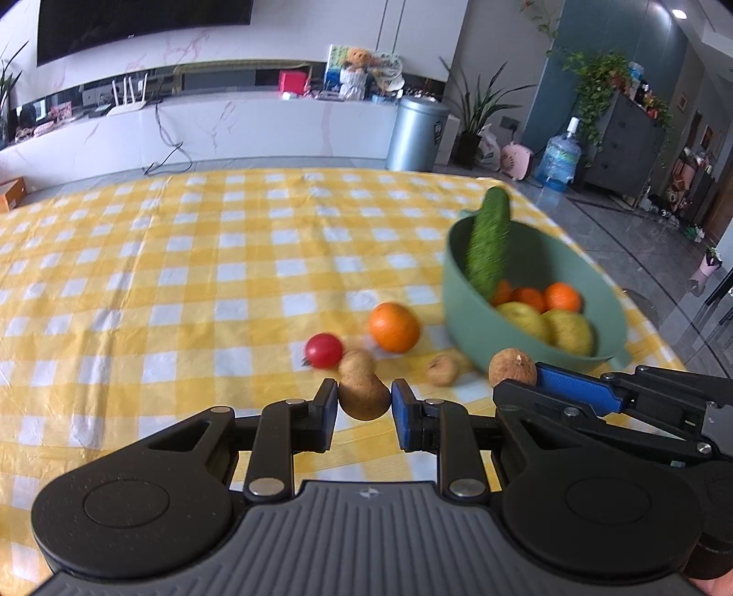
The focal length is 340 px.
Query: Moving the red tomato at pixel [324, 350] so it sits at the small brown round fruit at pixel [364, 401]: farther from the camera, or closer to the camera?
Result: closer
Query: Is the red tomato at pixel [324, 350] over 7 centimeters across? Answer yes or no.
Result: no
